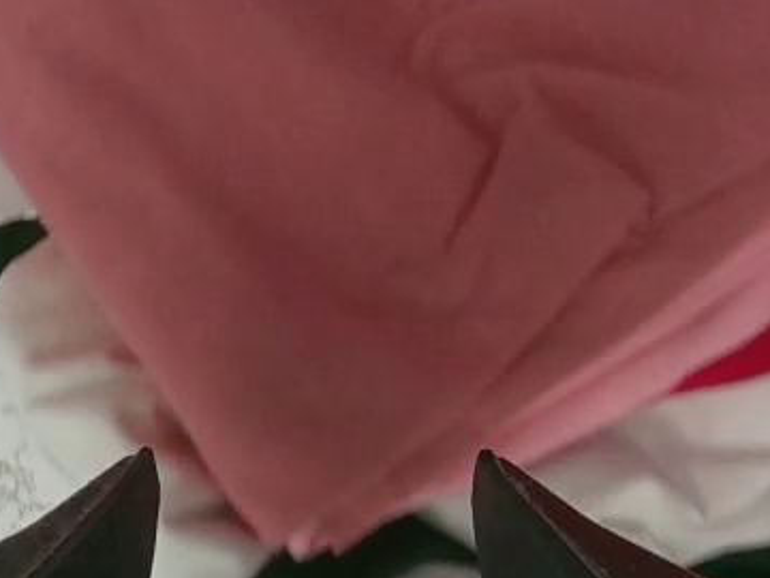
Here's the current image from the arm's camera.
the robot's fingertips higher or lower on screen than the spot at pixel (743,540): Higher.
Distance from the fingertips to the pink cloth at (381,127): 9.2 cm.
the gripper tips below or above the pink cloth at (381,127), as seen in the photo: Below.
